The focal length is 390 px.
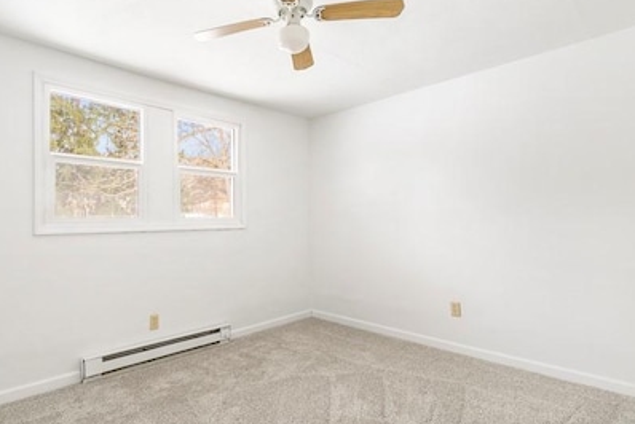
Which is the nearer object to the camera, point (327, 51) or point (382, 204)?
point (327, 51)

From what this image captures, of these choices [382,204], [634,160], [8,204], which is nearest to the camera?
[8,204]

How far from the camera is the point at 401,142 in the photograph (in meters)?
3.89

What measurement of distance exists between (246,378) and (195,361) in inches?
22.3

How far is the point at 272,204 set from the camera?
166 inches

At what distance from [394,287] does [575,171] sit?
5.71 feet

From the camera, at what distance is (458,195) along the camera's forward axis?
350 centimetres

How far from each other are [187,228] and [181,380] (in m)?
1.29

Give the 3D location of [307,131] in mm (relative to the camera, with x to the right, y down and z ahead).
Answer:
(-162, -956, 4641)

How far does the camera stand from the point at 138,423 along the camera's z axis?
211 cm

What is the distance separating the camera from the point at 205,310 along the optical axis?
349 centimetres

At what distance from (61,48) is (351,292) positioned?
134 inches

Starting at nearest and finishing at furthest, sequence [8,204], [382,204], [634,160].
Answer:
[8,204] < [634,160] < [382,204]

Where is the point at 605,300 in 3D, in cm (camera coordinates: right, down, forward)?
(189, 59, 284)

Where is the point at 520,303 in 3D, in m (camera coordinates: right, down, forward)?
(1.52, 0.70, 3.18)

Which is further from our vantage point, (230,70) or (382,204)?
(382,204)

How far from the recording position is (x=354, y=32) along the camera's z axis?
8.44 feet

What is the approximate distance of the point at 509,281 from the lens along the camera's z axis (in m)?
3.24

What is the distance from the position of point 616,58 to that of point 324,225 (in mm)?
2784

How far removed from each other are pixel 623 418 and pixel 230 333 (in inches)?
111

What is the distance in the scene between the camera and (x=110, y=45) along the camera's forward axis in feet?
8.30

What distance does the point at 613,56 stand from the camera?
9.23ft
